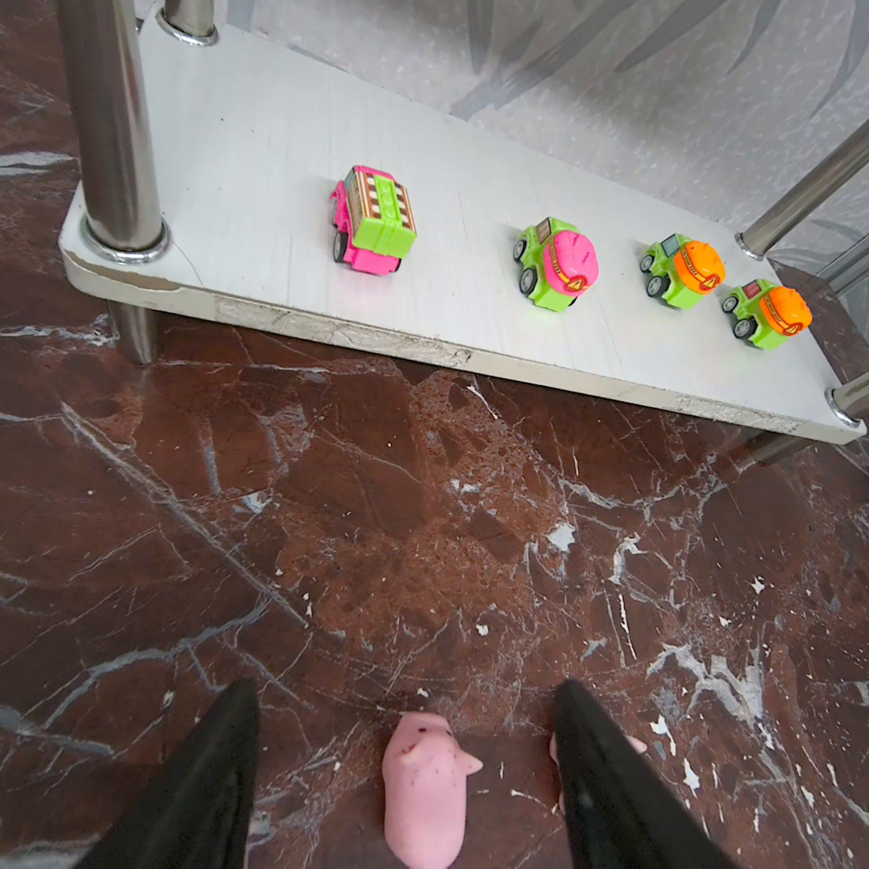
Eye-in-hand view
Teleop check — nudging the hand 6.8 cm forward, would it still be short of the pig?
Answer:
no
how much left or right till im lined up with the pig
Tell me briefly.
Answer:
I'd say 0.5 cm to the right.
